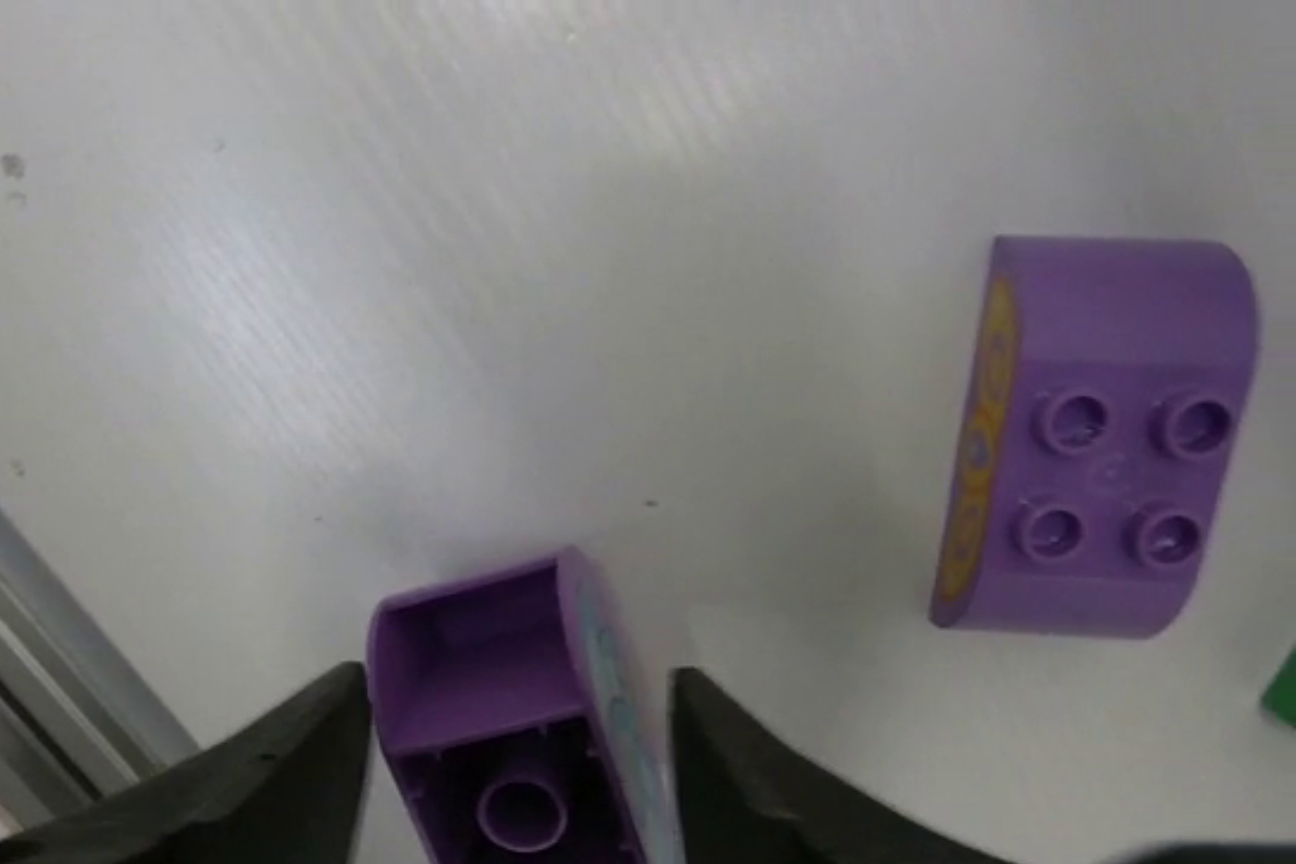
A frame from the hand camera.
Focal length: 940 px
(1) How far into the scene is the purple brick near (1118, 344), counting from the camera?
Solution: Its depth is about 12.5 cm.
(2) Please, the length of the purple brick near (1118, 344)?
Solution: It comes to about 5.8 cm.
